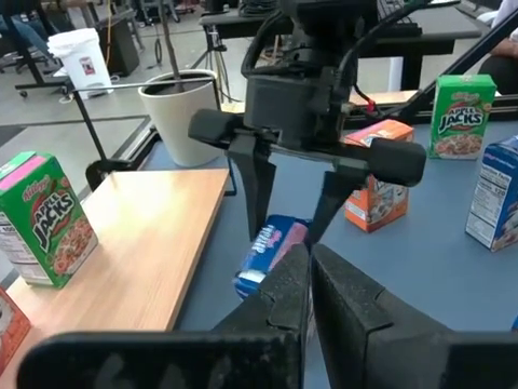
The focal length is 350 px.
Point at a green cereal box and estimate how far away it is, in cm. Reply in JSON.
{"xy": [23, 203], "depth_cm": 31.1}
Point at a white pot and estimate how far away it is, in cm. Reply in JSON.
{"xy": [172, 108], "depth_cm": 53.9}
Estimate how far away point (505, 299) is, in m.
0.346
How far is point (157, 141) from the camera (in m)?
0.710
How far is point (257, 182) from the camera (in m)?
0.281
